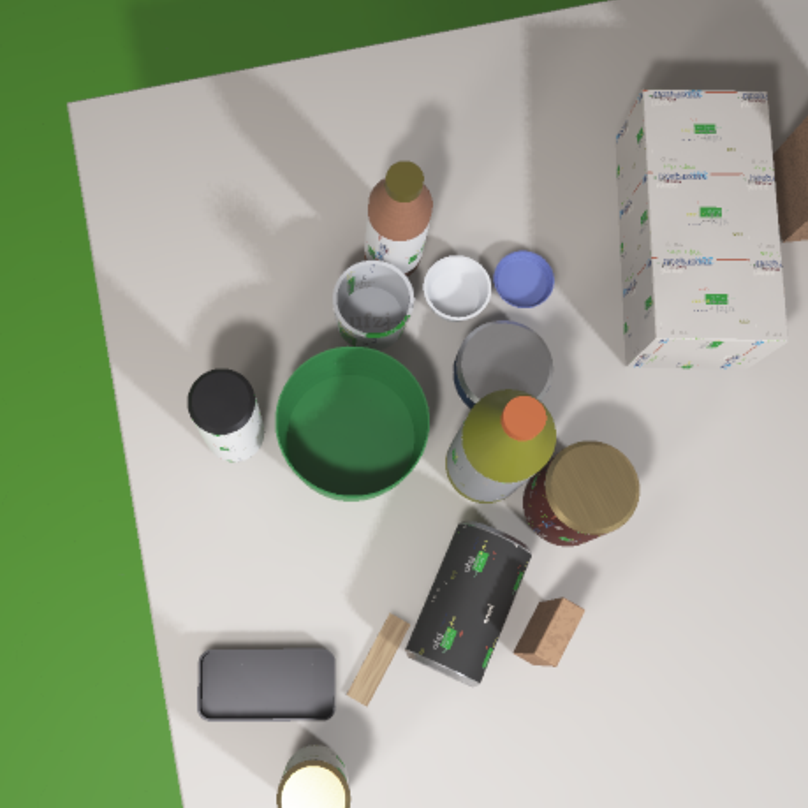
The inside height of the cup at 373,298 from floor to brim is 2 inches.
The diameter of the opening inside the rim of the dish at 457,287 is 2 inches.
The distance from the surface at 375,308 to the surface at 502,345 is 5 inches.
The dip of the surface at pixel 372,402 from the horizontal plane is 0 degrees.
